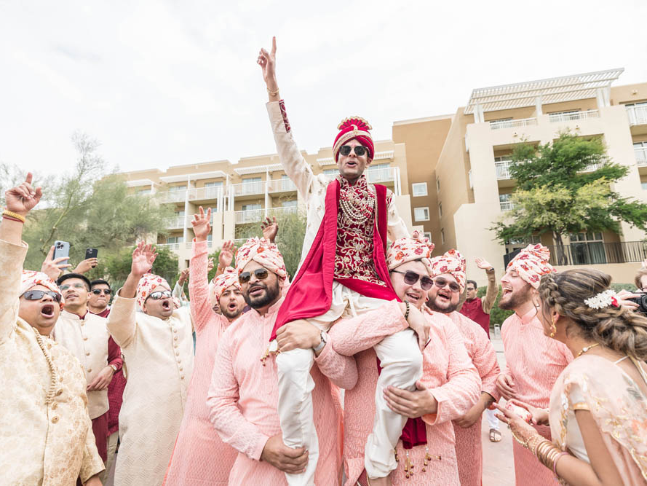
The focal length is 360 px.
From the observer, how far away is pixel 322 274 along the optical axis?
244 centimetres

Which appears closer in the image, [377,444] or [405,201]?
[377,444]

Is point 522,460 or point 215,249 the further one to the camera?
point 215,249

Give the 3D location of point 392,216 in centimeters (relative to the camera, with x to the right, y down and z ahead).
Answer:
(58, -23, 297)

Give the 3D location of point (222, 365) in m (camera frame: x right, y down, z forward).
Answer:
(-0.76, 0.93, 2.71)

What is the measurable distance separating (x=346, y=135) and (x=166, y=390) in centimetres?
296

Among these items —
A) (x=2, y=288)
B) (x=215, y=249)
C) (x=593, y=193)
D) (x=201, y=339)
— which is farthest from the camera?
(x=215, y=249)

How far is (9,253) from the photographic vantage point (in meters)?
1.99

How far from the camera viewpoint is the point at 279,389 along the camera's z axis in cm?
211

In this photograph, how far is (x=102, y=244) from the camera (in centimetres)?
2522

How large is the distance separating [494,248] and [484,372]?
834 inches

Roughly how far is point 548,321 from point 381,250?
3.64 ft

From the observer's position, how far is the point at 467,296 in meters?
6.43

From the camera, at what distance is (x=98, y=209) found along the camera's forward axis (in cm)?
2456

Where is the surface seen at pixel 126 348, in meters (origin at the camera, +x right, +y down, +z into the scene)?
(-1.99, 1.07, 3.63)

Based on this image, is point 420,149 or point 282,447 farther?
point 420,149

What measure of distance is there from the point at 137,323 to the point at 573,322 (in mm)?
3779

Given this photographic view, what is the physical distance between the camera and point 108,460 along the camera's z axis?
12.9 feet

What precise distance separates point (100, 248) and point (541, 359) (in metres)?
28.4

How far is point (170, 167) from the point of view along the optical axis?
119 feet

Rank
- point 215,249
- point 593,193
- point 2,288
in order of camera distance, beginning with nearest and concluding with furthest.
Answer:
point 2,288, point 593,193, point 215,249

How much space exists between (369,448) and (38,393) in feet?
6.76

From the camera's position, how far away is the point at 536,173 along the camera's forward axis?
2089cm
